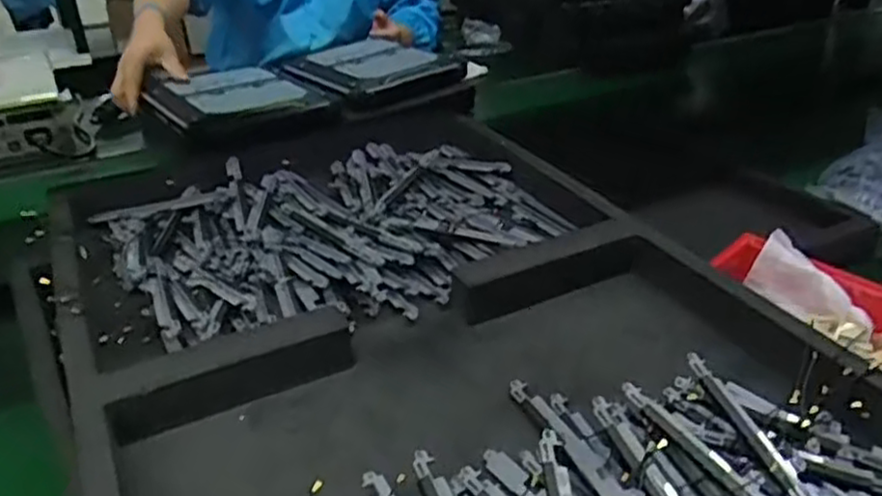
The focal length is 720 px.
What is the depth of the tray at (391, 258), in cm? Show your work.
Endpoints: (86, 310), (600, 209)
Real span ≈ 32.4 cm
Apparent span = √((600 − 86)² + (310 − 209)²) = 524 px
Distance from the camera = focal length × real span / apparent span = 720 × 32.4 / 524 = 44.5 cm
